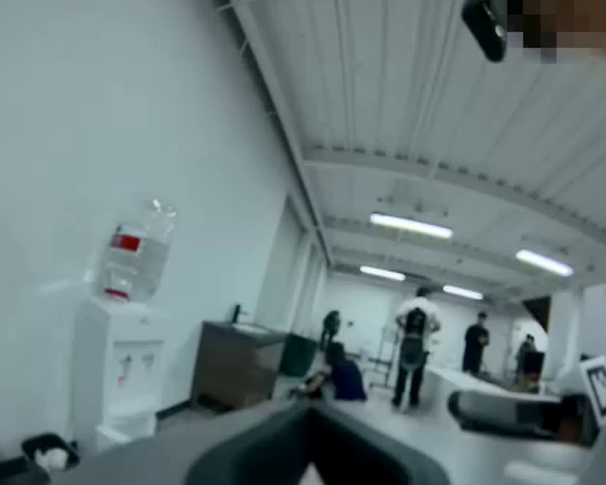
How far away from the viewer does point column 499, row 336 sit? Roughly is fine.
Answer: 162 inches
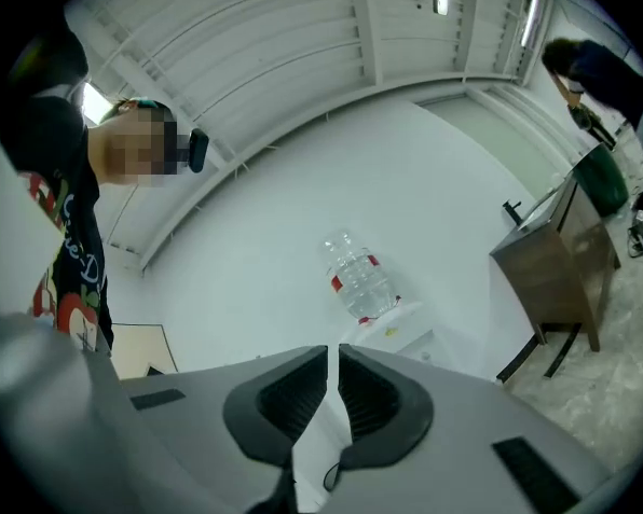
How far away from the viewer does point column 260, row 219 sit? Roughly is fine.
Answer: 53 inches
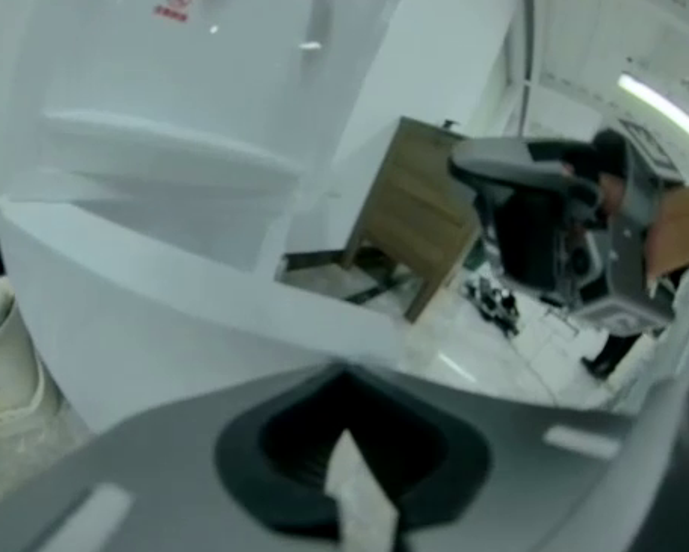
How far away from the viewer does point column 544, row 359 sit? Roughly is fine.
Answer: 90 inches
